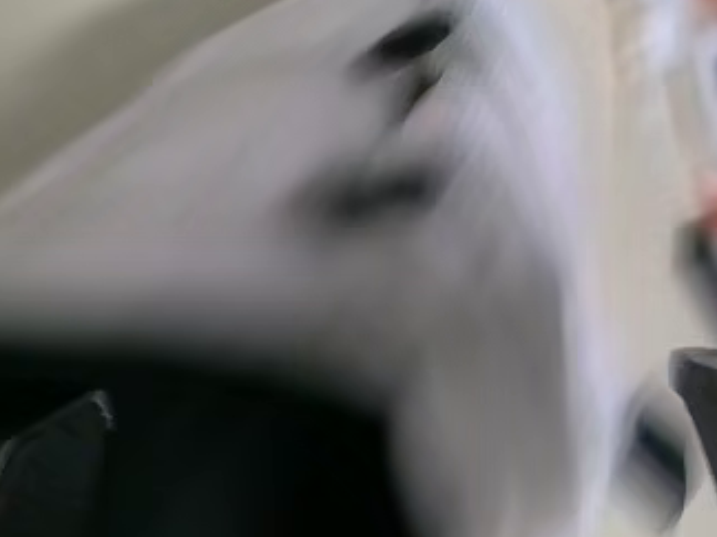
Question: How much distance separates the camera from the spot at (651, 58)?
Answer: 14.5 inches, roughly.

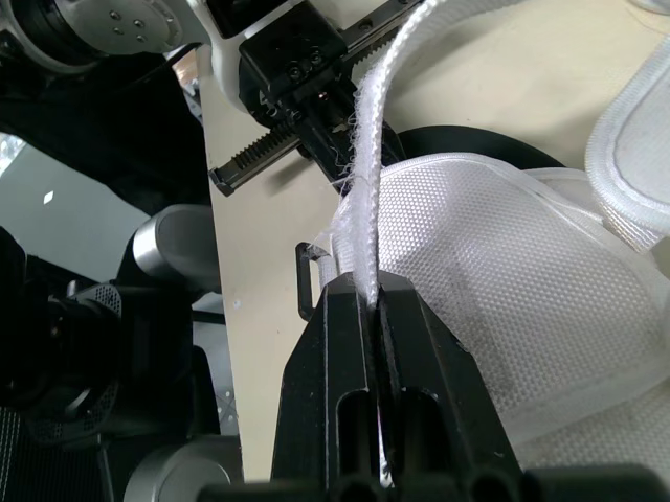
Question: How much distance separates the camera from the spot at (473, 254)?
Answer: 4.6 inches, roughly.

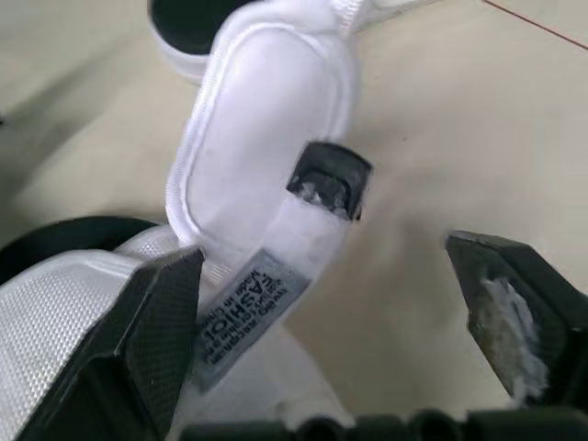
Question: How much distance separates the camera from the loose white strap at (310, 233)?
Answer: 3.4 inches, roughly.

